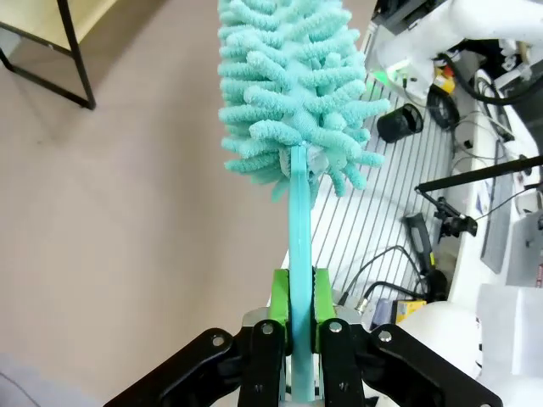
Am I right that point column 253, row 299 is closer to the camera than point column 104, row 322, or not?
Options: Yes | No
No
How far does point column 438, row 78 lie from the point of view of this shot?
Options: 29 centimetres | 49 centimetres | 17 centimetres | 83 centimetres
83 centimetres
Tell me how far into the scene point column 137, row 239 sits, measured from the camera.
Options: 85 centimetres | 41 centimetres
41 centimetres
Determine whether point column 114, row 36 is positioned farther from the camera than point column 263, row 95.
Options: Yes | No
Yes
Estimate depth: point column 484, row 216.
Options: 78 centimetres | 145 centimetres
78 centimetres
